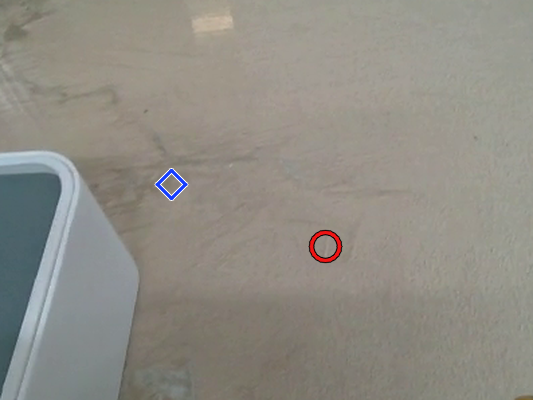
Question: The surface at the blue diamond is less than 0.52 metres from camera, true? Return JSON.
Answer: {"answer": true}

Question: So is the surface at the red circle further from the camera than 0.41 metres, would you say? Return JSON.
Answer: {"answer": false}

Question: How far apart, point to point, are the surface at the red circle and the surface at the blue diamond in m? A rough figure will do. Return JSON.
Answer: {"answer_m": 0.07}

